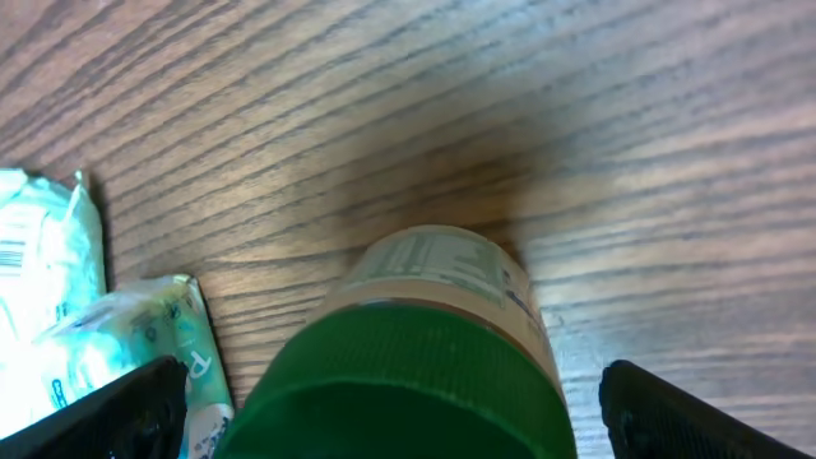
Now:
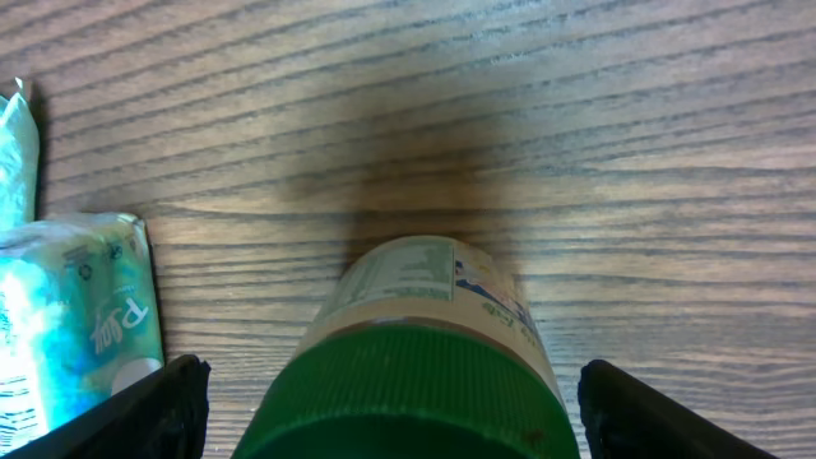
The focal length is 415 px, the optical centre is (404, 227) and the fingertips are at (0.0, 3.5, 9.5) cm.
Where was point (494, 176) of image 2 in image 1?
[511, 186]
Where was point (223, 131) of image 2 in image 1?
[251, 187]
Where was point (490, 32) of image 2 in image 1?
[481, 49]
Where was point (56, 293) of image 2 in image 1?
[129, 357]
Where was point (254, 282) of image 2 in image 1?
[299, 321]
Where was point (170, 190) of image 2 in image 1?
[214, 247]
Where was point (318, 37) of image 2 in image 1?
[321, 86]
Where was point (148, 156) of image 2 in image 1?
[191, 220]
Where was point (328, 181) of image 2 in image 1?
[353, 217]
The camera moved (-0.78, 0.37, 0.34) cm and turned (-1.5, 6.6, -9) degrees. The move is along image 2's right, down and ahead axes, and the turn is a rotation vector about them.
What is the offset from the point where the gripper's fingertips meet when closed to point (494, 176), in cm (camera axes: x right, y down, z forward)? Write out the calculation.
In image 1: (511, 186)
Lens distortion: small
Without the rotation = (511, 186) rotated by (1.5, -6.6, 9) degrees = (467, 189)
Parallax in x = 467 - 494 = -27 px
Pixels from centre = 467 - 404 = 63 px
Depth = (focal length * move right - pixels from centre * move ahead) / parallax = (415 * (-0.78) - 63 * 0.34) / (-27) = (-323.7 - 21.42) / (-27) = -345.12 / (-27) = 12.8 cm
Right of the camera = (x - centre x) * depth / focal length = (494 - 404) * 12.8 / 415 = 2.8 cm
Down from the camera = (y - centre y) * depth / focal length = (176 - 227) * 12.8 / 415 = -1.6 cm
Offset = (right, down, depth) - fingertips = (2.8, -1.6, 12.8) - (0.0, 3.5, 9.5) = (2.8, -5.1, 3.3) cm
Between the fingers? no
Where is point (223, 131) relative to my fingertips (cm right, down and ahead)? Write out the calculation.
In image 1: (251, 187)
Lens distortion: small
Without the rotation = (251, 187) rotated by (1.5, -6.6, 9) degrees = (203, 145)
Parallax in x = 203 - 223 = -20 px
Pixels from centre = 203 - 404 = -201 px
Depth = (focal length * move right - pixels from centre * move ahead) / parallax = (415 * (-0.78) - (-201) * 0.34) / (-20) = (-323.7 - (-68.34)) / (-20) = -255.36 / (-20) = 12.8 cm
Right of the camera = (x - centre x) * depth / focal length = (223 - 404) * 12.8 / 415 = -5.6 cm
Down from the camera = (y - centre y) * depth / focal length = (131 - 227) * 12.8 / 415 = -3.0 cm
Offset = (right, down, depth) - fingertips = (-5.6, -3.0, 12.8) - (0.0, 3.5, 9.5) = (-5.6, -6.5, 3.3) cm
Between the fingers? no
